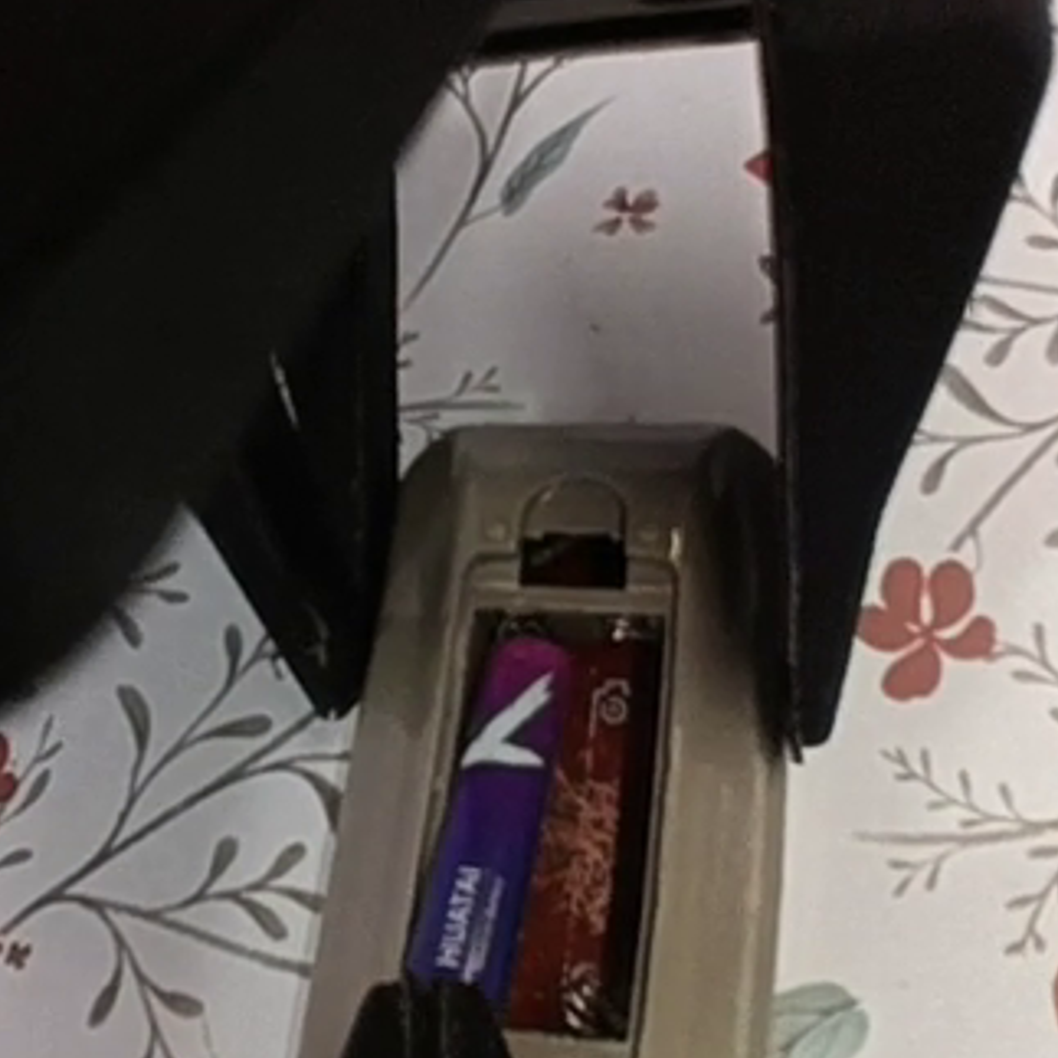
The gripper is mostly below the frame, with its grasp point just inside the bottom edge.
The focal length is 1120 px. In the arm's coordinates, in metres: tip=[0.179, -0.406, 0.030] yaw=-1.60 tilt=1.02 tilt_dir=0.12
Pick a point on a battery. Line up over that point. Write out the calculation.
Battery: at (466, 941)
Where the gripper would land: (483, 1036)
Error right in the image ≈ 0.003 m
Error up in the image ≈ 0.008 m
Image right, in the arm's axes = (cos(yaw), sin(yaw)) = (cos(-1.60), sin(-1.60)) = (-0.029, -1.000)
Image up, in the arm's axes = (-sin(yaw), cos(yaw)) = (1.000, -0.029)
Move = error right · image right + error up · image up = 0.003 · (-0.029, -1.000) + 0.008 · (1.000, -0.029) = (0.008, -0.003) m
Target = tip + move = (0.179, -0.406) + (0.008, -0.003) = (0.187, -0.409) m
Distance to move = √(0.008² + (-0.003)²) = 0.009 m
Already lined up (within 0.02 m)? 0.009 < 0.02, so yes
